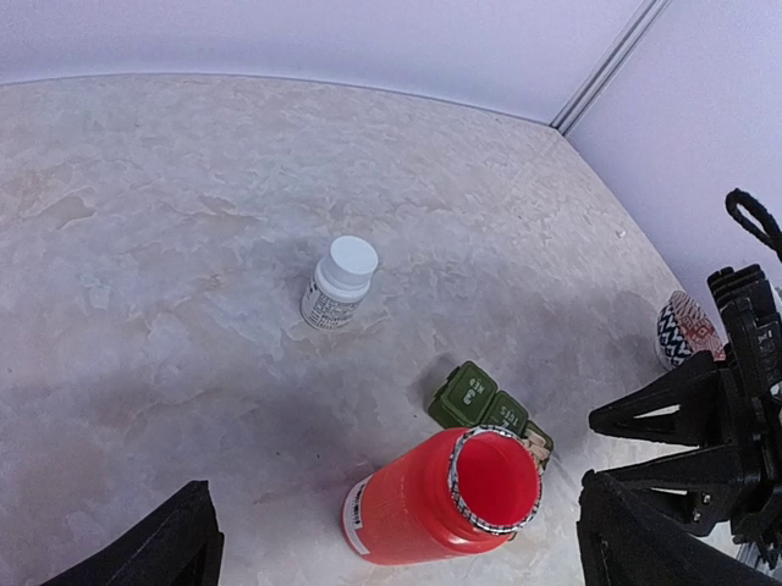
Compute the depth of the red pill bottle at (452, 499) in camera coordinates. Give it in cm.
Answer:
13.2
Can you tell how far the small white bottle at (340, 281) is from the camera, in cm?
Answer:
23.8
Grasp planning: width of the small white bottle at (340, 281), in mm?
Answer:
32
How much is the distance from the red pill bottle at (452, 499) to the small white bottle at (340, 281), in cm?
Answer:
14.0
